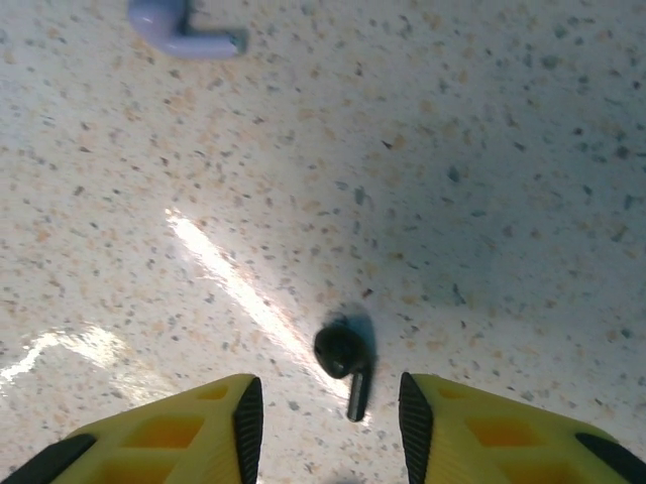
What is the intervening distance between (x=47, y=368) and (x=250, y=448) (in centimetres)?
11.8

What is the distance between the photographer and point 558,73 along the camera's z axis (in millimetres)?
98

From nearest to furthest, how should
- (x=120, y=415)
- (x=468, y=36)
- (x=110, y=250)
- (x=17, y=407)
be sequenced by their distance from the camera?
1. (x=120, y=415)
2. (x=468, y=36)
3. (x=110, y=250)
4. (x=17, y=407)

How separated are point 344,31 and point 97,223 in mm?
102

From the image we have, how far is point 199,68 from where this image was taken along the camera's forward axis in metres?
0.117

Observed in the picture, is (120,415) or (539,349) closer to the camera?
(120,415)

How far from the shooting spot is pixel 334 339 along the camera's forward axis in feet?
0.397

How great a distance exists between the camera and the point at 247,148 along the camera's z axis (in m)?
0.119

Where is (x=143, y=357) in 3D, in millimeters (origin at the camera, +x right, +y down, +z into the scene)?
(-66, 41, 143)

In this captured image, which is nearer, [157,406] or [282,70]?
[157,406]

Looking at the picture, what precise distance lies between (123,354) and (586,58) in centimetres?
17.0

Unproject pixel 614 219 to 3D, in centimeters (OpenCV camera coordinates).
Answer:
(7.5, -0.7, 10.2)

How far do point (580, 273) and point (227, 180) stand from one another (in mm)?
105

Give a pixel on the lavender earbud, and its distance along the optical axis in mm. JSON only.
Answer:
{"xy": [194, 45], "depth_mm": 112}

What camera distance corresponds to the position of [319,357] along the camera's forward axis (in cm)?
12.2

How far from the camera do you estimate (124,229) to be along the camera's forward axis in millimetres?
134

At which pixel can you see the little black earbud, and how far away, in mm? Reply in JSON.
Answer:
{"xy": [344, 358], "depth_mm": 119}

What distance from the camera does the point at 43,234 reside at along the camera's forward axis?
14.2 centimetres

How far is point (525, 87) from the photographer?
0.328ft

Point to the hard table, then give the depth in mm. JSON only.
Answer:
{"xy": [505, 151], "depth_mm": 104}
